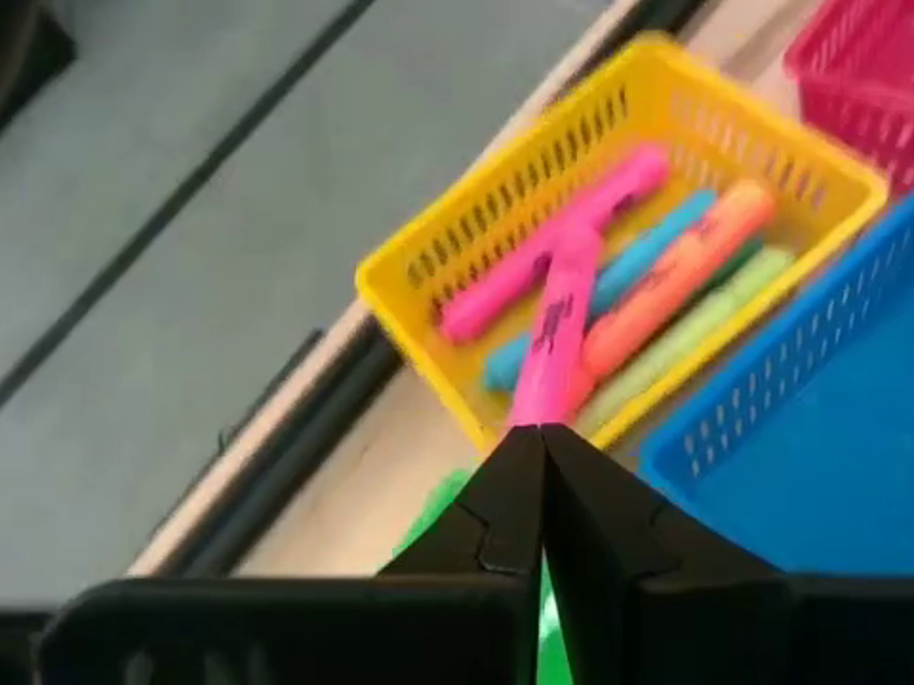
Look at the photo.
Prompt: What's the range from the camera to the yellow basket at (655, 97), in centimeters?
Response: 24.9

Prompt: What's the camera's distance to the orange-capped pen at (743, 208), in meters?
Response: 0.223

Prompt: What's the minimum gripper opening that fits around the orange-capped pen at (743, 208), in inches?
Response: 0.7

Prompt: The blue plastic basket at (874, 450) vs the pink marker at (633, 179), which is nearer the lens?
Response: blue plastic basket

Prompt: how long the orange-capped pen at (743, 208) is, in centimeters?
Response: 9.2

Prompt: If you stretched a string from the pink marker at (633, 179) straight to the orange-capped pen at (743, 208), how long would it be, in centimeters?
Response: 4.9

